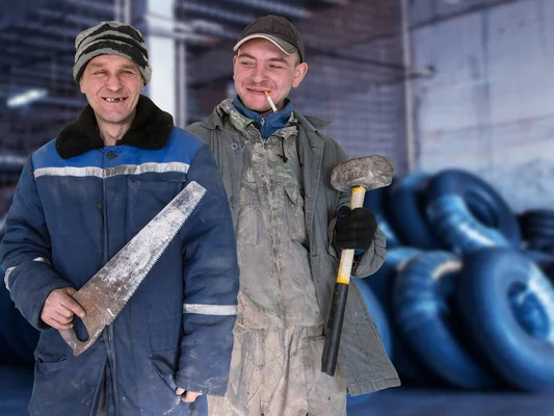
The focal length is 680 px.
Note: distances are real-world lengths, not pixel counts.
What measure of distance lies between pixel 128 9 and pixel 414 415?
3546mm

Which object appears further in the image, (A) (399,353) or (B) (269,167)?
(A) (399,353)

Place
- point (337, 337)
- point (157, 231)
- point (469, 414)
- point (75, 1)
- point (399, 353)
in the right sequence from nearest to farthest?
point (157, 231)
point (337, 337)
point (469, 414)
point (399, 353)
point (75, 1)

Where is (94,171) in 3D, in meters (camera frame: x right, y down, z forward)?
(-0.36, -0.07, 1.34)

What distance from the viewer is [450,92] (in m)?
7.13

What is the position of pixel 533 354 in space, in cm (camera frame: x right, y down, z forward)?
(148, 84, 392)

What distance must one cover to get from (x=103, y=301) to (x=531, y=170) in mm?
5970

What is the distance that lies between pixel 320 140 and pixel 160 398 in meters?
0.80

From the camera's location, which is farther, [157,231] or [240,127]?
[240,127]

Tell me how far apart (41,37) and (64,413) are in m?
8.50

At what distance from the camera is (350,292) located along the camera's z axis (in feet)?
5.69

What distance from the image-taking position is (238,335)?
166 cm

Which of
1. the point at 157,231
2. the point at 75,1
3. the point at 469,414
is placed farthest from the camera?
the point at 75,1

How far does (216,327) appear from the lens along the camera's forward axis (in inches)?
52.1

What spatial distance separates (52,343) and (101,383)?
0.13 metres

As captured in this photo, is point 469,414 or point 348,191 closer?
point 348,191

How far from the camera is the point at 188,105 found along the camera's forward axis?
7.25 metres

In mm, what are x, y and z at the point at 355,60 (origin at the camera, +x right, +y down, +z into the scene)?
(865, -1611, 7473)

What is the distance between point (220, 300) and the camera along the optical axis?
1331mm

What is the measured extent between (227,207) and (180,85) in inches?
154

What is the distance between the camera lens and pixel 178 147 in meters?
1.40

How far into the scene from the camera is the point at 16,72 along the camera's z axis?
34.6ft

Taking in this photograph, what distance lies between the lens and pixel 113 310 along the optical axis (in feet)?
4.15
